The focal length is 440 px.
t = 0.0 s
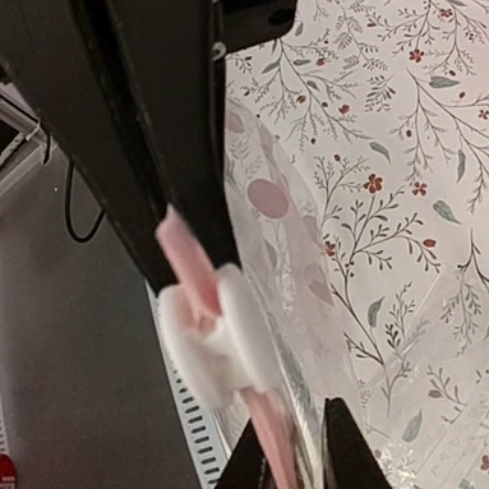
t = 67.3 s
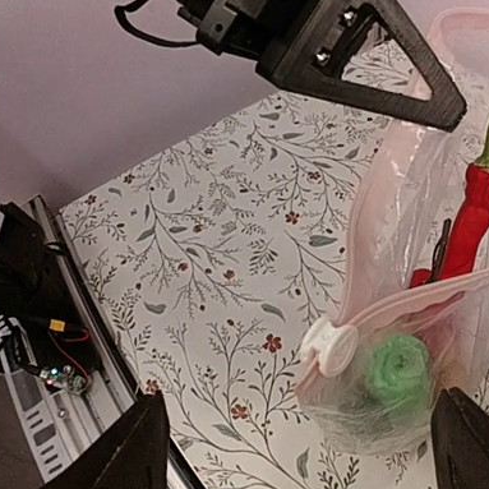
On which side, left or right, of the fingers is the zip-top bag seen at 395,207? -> right
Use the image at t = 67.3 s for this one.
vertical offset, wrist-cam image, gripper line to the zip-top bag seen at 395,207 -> 0.5 centimetres up
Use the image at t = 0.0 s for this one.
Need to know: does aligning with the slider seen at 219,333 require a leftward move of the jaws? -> yes
